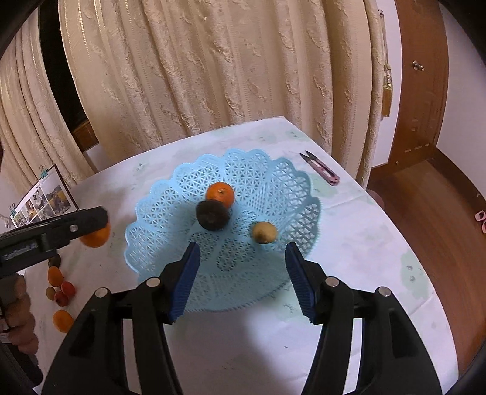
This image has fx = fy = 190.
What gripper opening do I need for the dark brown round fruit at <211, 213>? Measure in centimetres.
4.1
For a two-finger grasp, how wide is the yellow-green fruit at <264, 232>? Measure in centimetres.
2.8
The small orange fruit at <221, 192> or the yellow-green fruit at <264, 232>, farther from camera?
small orange fruit
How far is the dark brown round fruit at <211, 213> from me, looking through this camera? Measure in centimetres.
21.3
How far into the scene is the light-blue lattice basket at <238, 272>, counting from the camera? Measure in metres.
0.186
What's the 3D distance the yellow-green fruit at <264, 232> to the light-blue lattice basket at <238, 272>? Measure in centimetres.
5.0
